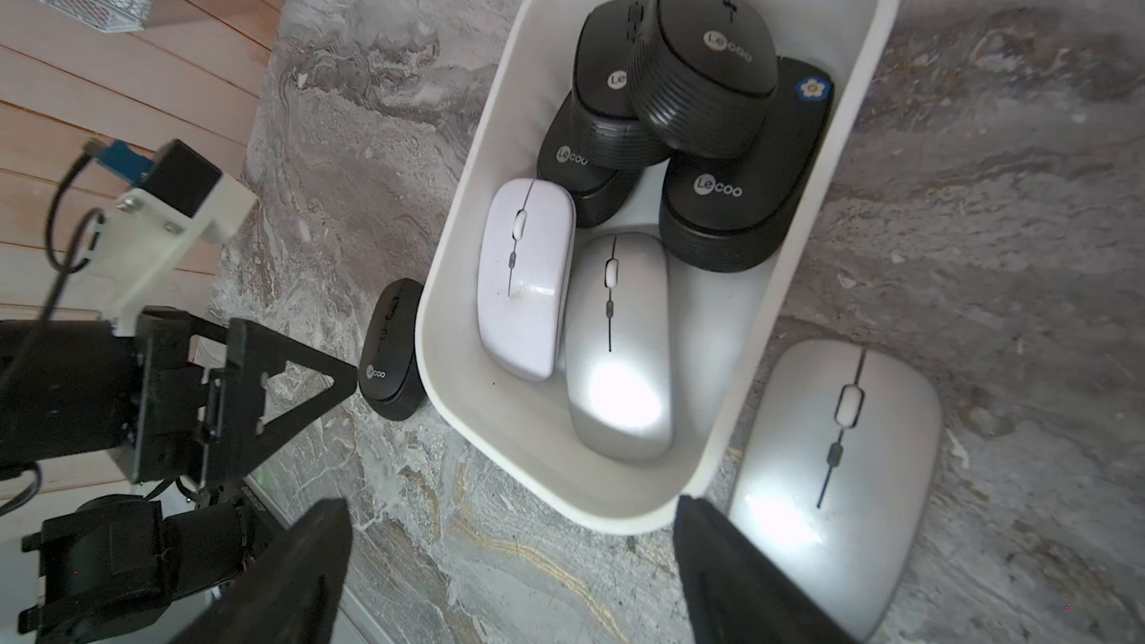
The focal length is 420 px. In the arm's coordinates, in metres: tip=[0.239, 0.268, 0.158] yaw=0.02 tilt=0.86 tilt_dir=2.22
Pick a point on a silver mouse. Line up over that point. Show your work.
Silver mouse: at (616, 311)
Spot straight below the gripper: (679, 439)
Error right in the image: about -0.023 m
Error up in the image: about 0.059 m
Image right, in the arm's axes = (cos(yaw), sin(yaw)) = (cos(0.02), sin(0.02)) = (1.000, 0.020)
Image up, in the arm's axes = (-sin(yaw), cos(yaw)) = (-0.020, 1.000)
Move = error right * image right + error up * image up = -0.023 * (1.000, 0.020) + 0.059 * (-0.020, 1.000) = (-0.024, 0.059) m
Target = tip + move = (0.239, 0.268) + (-0.024, 0.059) = (0.215, 0.327) m
Length of the move = sqrt((-0.024)^2 + 0.059^2) = 0.064 m
Lined up to begin with (within 0.02 m)? 0.064 >= 0.02, so no
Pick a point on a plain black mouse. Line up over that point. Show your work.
Plain black mouse: at (389, 380)
Spot straight below the gripper: (679, 439)
Error right in the image: about -0.189 m
Error up in the image: about 0.025 m
Image right, in the arm's axes = (cos(yaw), sin(yaw)) = (cos(0.02), sin(0.02)) = (1.000, 0.020)
Image up, in the arm's axes = (-sin(yaw), cos(yaw)) = (-0.020, 1.000)
Move = error right * image right + error up * image up = -0.189 * (1.000, 0.020) + 0.025 * (-0.020, 1.000) = (-0.190, 0.021) m
Target = tip + move = (0.239, 0.268) + (-0.190, 0.021) = (0.049, 0.289) m
Length of the move = sqrt((-0.190)^2 + 0.021^2) = 0.191 m
Lined up to begin with (within 0.02 m)? 0.191 >= 0.02, so no
